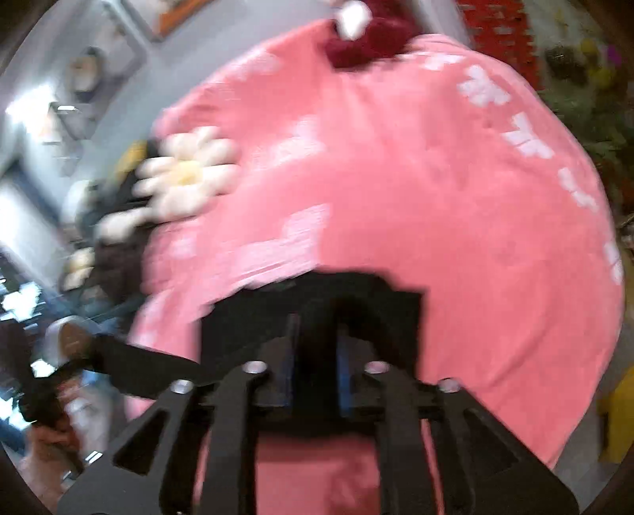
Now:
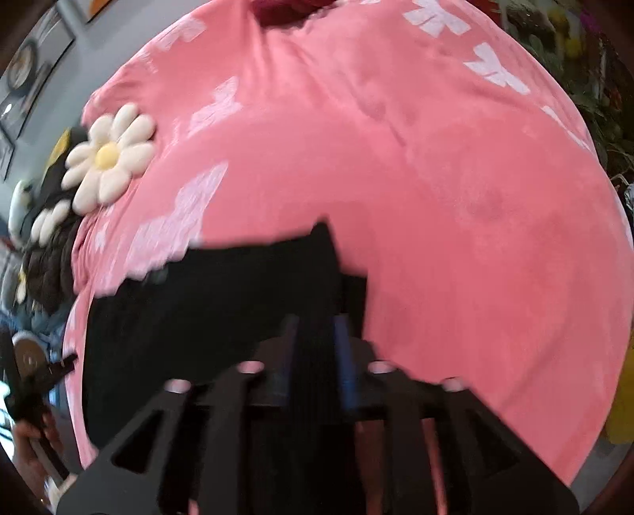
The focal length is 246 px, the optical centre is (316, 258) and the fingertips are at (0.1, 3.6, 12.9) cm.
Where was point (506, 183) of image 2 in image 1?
[520, 240]
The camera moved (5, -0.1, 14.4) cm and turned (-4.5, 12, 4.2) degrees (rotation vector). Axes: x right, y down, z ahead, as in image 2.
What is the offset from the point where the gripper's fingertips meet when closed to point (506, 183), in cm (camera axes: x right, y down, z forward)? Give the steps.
Same point in image 1: (520, 240)
Lens distortion: too large to triangulate
Depth by eye: about 16.8 cm
Right of the camera: about 17.4 cm
Down from the camera: about -6.9 cm
Offset = (right, down, depth) - fingertips = (17.4, -6.9, 16.8) - (0.1, 3.6, 12.9) = (17.3, -10.5, 3.9) cm
If I closed now, would that point be between the fingertips? no
